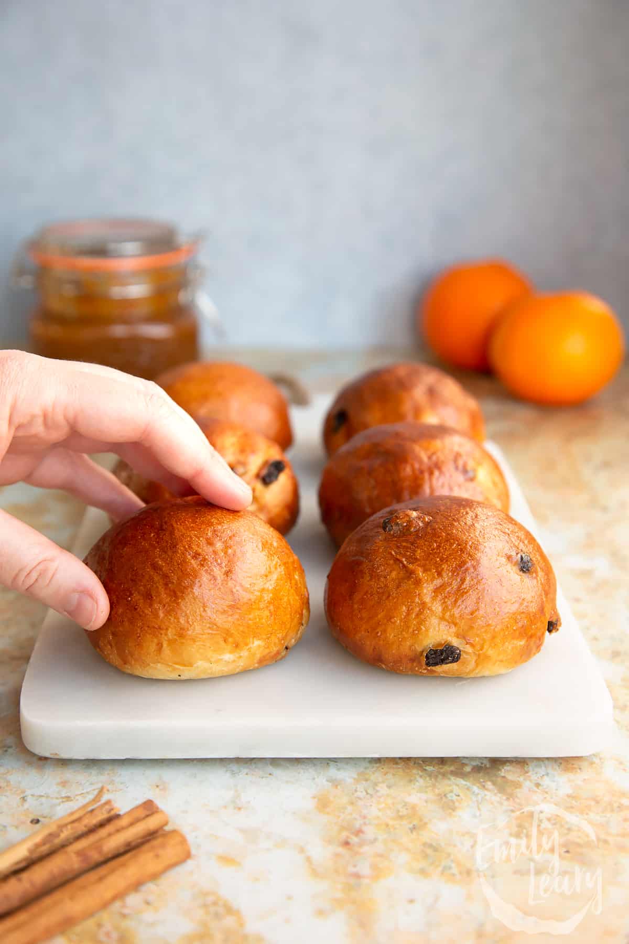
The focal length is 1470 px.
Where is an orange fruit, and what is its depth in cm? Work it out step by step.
Location: (556, 347)
Opposite edges: (489, 357), (624, 337)
Size in the image = sqrt((624 - 489)^2 + (357 - 337)^2) = 136 px
Actual size: about 7.5 cm
Distance from the camera = focal length * actual size / size in the image = 1470 * 7.5 / 136 = 81.1 cm
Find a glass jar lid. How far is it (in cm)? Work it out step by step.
Location: (111, 245)
Opposite edges: (26, 245), (198, 244)
Size in the image = sqrt((198 - 26)^2 + (245 - 244)^2) = 172 px
Actual size: about 9.3 cm
Distance from the camera = focal length * actual size / size in the image = 1470 * 9.3 / 172 = 79.5 cm
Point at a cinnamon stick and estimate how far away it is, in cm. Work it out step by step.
Location: (117, 824)
Opposite edges: (0, 885), (154, 803)
Size in the image = sqrt((154 - 0)^2 + (885 - 803)^2) = 174 px
Actual size: about 5.7 cm
Distance from the camera = focal length * actual size / size in the image = 1470 * 5.7 / 174 = 48.2 cm
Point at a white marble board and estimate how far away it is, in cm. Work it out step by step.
Location: (313, 685)
Opposite edges: (25, 685), (600, 685)
Size in the image = 600 - 25 = 575 px
Actual size: about 20.0 cm
Distance from the camera = focal length * actual size / size in the image = 1470 * 20.0 / 575 = 51.1 cm
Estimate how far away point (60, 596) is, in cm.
50.8
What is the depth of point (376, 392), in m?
0.652
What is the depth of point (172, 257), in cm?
79.7
